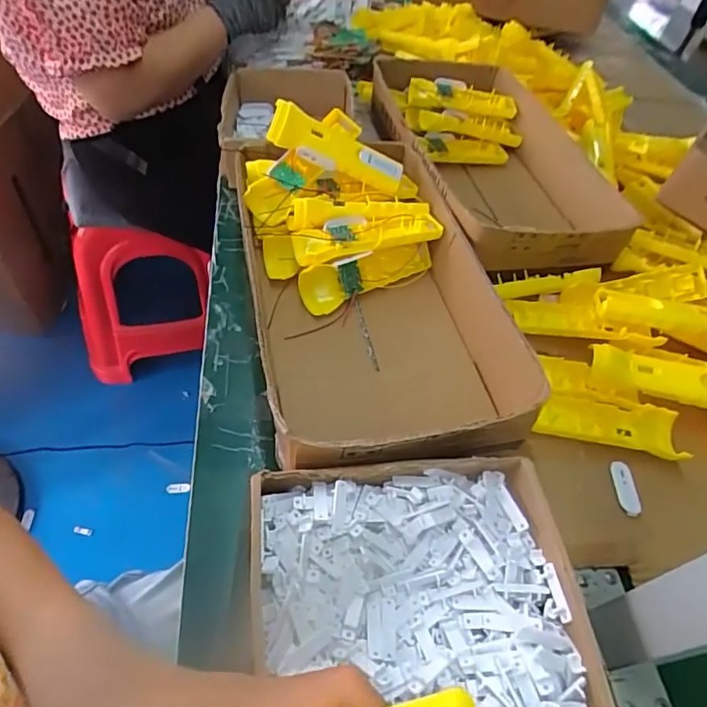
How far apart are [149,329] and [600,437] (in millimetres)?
1049

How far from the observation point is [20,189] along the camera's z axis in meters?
1.14

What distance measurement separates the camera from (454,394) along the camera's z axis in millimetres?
526

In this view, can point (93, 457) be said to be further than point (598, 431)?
Yes

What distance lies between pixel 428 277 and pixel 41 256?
3.611 ft

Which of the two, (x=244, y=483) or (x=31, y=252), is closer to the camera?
(x=244, y=483)

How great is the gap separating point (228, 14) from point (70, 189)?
1.383 ft

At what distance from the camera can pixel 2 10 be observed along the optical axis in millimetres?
677

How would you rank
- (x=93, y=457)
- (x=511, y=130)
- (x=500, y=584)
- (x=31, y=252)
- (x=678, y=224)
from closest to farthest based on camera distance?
(x=500, y=584)
(x=678, y=224)
(x=511, y=130)
(x=93, y=457)
(x=31, y=252)

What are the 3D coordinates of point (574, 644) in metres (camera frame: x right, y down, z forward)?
(0.141, 0.185, 0.332)

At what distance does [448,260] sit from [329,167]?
0.17 metres

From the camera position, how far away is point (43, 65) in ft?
2.42

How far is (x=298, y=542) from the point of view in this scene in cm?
35.1

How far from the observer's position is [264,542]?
355mm

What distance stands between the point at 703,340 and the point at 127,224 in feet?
3.17

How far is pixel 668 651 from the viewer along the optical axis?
12.54 inches

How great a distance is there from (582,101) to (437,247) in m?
0.50

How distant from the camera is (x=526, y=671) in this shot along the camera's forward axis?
1.044ft

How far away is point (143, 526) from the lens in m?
1.16

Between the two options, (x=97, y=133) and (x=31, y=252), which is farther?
(x=31, y=252)

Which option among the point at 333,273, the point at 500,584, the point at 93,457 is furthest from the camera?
the point at 93,457

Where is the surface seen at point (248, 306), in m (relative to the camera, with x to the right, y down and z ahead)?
(-0.115, -0.051, 0.558)

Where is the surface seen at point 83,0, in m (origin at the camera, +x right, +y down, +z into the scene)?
(-0.346, -0.452, 0.648)
